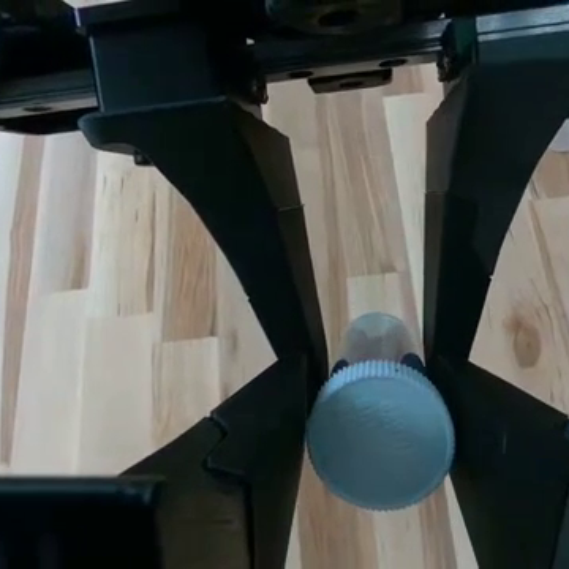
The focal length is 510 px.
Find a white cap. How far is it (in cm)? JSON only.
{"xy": [381, 425], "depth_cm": 8.9}
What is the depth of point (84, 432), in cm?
32.5
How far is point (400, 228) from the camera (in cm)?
36.0
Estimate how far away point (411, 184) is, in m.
0.371
